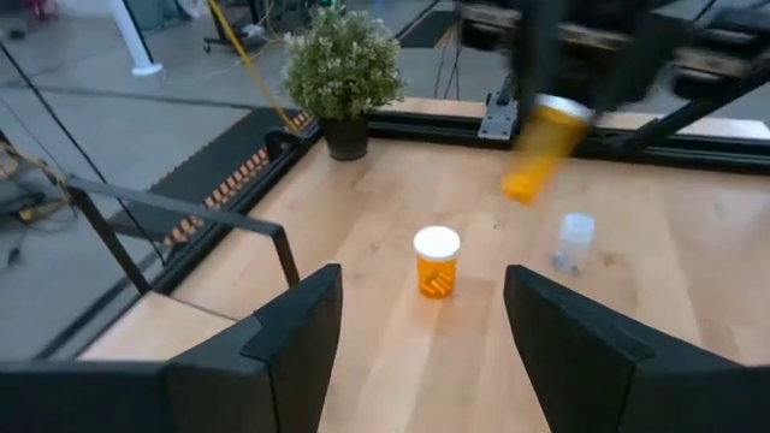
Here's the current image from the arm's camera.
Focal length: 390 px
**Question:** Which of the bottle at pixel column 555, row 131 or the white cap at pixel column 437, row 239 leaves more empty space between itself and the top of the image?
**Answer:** The white cap.

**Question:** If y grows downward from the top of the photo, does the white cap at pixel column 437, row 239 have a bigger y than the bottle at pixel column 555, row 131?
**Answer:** Yes.

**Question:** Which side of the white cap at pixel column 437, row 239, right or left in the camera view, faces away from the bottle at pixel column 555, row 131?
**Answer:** Left.

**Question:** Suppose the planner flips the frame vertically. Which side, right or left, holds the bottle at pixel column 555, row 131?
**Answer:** Right.

